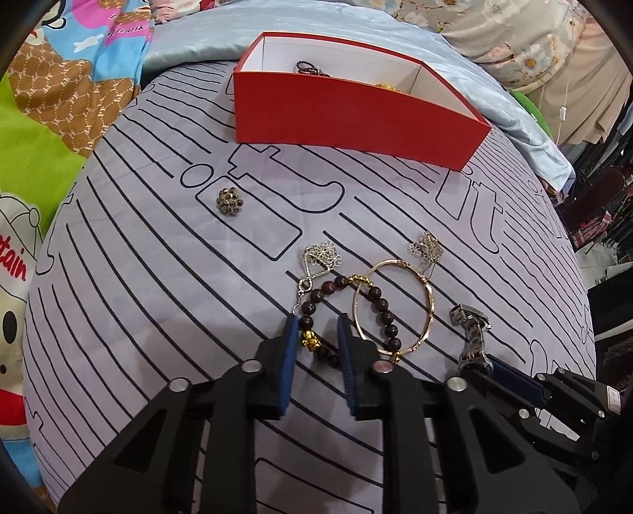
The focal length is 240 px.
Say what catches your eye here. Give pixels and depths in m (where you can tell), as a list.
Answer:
- dark beaded brooch (230, 202): 0.143 m
- dark bead bracelet (344, 283)
- gold bangle (429, 295)
- red open box (348, 115): 0.163 m

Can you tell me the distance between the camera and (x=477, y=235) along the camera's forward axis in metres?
0.183

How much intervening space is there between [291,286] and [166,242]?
84 mm

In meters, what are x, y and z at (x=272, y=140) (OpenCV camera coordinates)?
(-0.036, -0.096, 0.182)

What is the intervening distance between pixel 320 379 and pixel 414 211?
0.139 meters

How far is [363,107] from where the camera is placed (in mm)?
156

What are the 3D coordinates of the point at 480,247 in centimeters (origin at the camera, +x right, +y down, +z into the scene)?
(14.2, -0.8, 17.7)

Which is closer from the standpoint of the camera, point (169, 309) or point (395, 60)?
point (169, 309)

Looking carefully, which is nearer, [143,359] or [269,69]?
[143,359]

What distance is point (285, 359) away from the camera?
85 millimetres

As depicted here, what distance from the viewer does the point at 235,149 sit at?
0.581 feet

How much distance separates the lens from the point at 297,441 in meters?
0.099

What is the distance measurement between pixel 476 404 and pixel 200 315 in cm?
13.2

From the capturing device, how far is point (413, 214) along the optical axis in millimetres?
176

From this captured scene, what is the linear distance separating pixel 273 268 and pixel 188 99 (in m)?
0.233

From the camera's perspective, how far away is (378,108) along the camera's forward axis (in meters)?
0.156

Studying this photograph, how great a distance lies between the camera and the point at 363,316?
0.447ft

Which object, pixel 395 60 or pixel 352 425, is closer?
pixel 352 425
